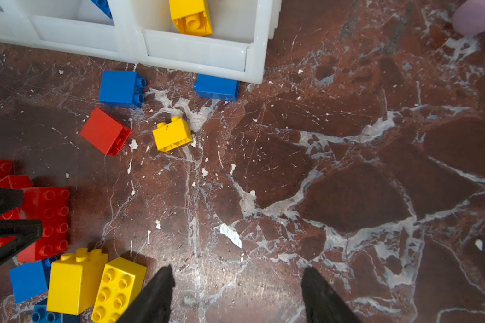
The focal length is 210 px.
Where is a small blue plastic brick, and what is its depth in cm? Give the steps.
Location: (212, 87)
Edge pixels: (193, 84), (238, 91)
Size in the image = sqrt((238 - 193)**2 + (91 - 84)**2) = 46 px
Actual size ~ 4.3 cm
Depth = focal length * actual size / size in the image = 210 * 4.3 / 46 = 19.6 cm
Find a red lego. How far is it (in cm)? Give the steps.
Location: (107, 134)
Edge pixels: (95, 146), (113, 119)
Size in the image = sqrt((113 - 95)**2 + (146 - 119)**2) = 32 px
Actual size ~ 3.1 cm
Depth = focal length * actual size / size in the image = 210 * 3.1 / 32 = 20.3 cm
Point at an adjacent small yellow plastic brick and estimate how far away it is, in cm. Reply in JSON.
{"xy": [75, 279], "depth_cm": 18.8}
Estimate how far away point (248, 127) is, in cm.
20.9
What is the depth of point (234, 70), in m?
0.182
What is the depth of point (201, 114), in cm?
21.8
